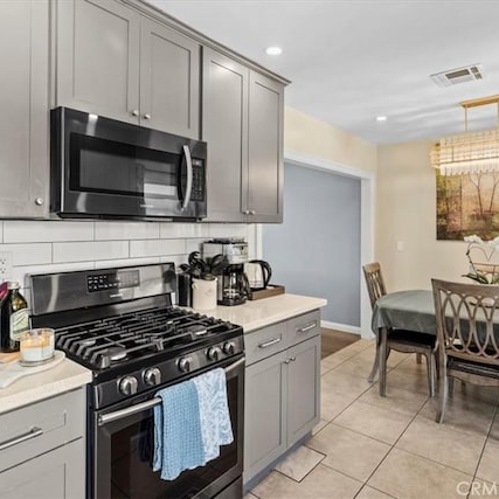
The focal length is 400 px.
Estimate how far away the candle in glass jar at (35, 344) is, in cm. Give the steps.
Opposite edges: (36, 328), (36, 363)
Real size: about 12.3 cm
Apparent size = 363 - 328 = 35 px
Depth = focal length * real size / apparent size = 400 * 12.3 / 35 = 140.6 cm
